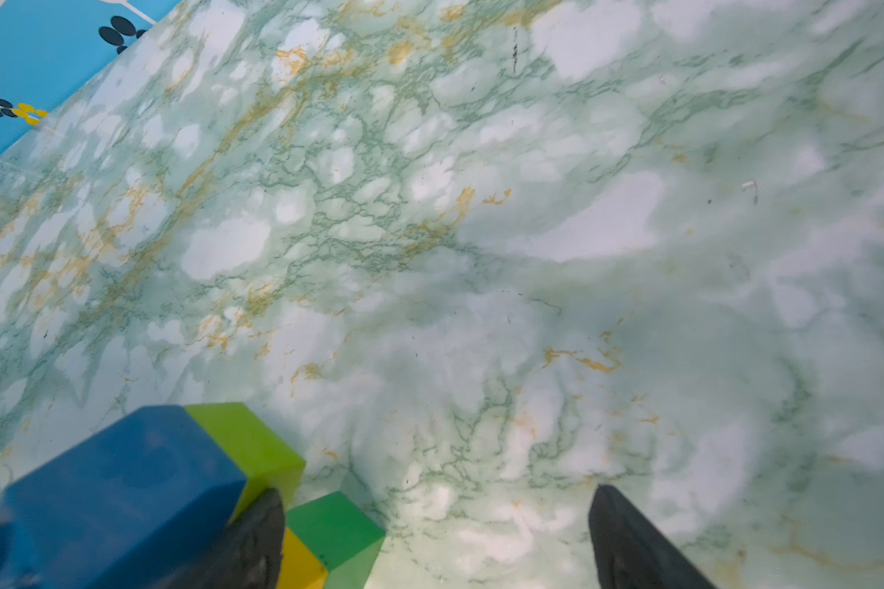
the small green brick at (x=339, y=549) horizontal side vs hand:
Left
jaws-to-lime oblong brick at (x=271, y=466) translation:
Left 4 centimetres, up 1 centimetre and back 0 centimetres
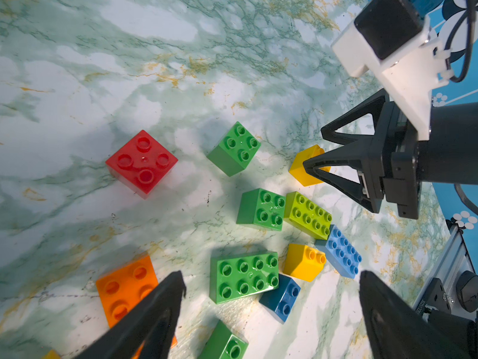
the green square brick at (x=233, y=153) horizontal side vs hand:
Left
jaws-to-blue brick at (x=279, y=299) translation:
Right 1 centimetre, down 10 centimetres and forward 5 centimetres
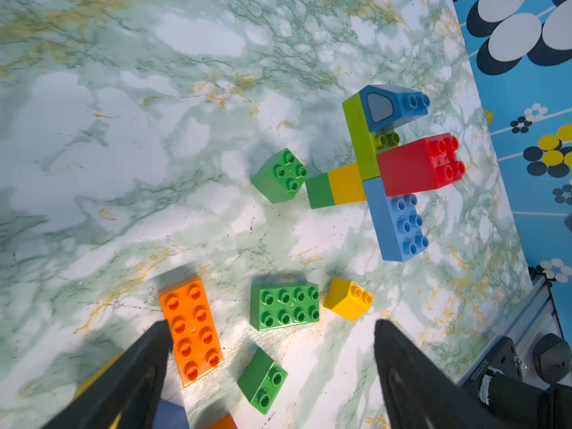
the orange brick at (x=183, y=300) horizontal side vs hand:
Left
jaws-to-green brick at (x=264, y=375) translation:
Left 0 centimetres, down 12 centimetres and forward 5 centimetres
